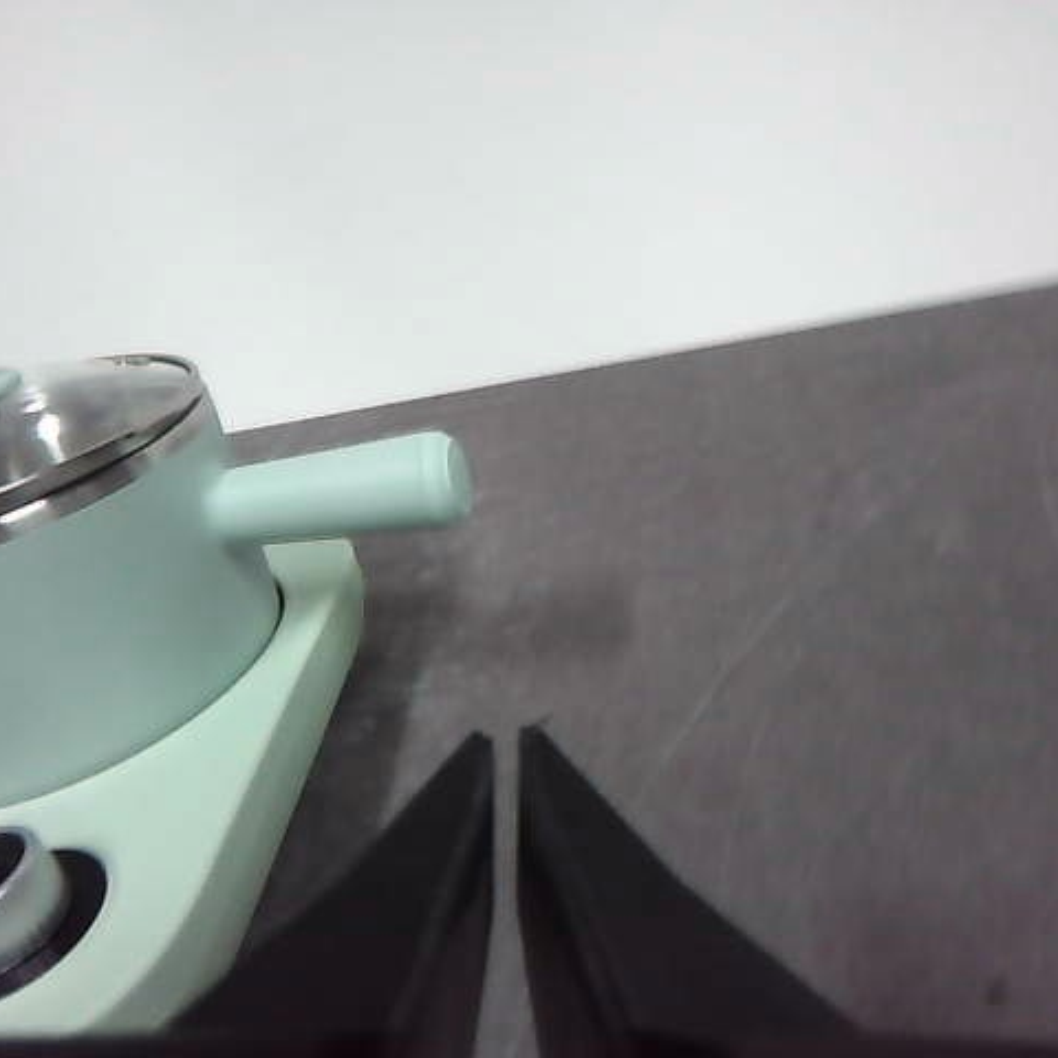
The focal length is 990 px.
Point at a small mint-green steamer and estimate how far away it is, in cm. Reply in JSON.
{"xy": [25, 578], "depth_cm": 27.9}
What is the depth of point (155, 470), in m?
0.304
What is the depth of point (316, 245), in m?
0.721
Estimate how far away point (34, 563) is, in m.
0.279
